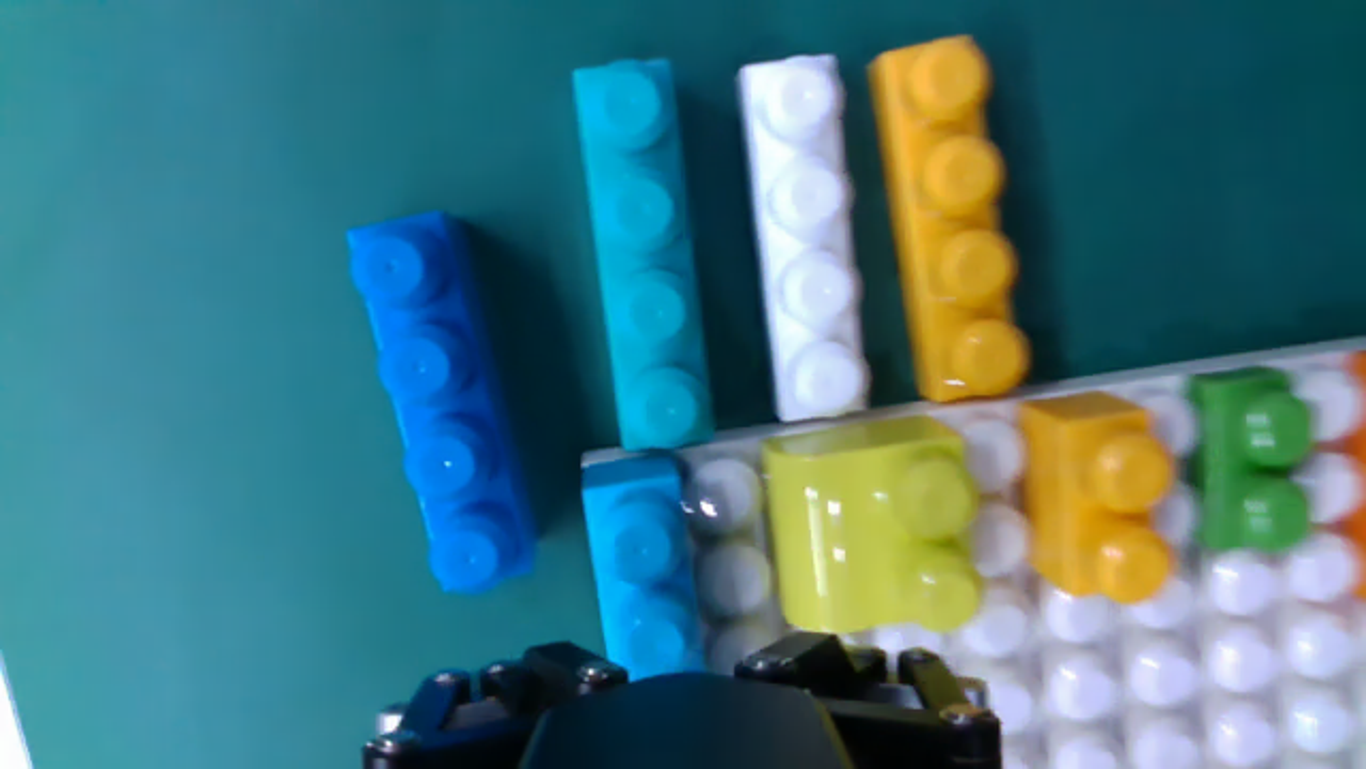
Quick check: width of the orange-yellow brick at pixel x=931, y=77?
Answer: 36 mm
Give me the longest visible dimension of the orange-yellow brick at pixel x=931, y=77.
Answer: 119 mm
What's the distance from my viewpoint to the orange-yellow brick at pixel x=931, y=77?
Answer: 320 mm
